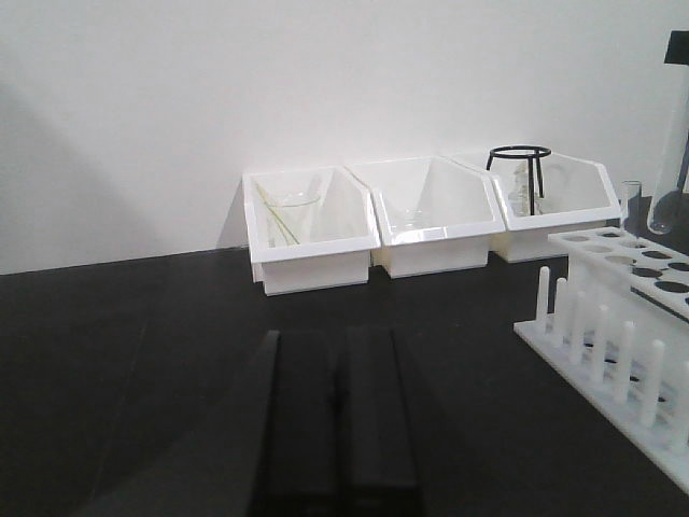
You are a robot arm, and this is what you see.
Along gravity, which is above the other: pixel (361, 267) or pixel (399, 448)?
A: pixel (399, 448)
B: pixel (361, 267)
A

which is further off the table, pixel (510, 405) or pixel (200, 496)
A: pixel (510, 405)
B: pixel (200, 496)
B

